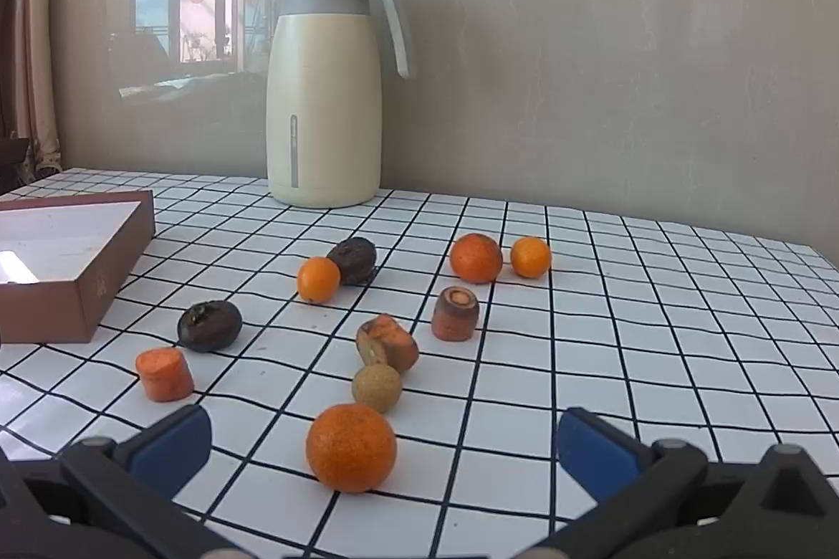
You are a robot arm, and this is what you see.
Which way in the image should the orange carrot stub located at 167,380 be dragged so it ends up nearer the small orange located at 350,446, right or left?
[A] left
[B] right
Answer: B
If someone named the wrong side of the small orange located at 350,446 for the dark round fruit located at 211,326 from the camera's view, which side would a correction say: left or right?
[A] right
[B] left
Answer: B
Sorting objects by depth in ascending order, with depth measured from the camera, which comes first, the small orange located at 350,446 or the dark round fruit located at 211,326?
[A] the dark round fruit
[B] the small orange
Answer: B
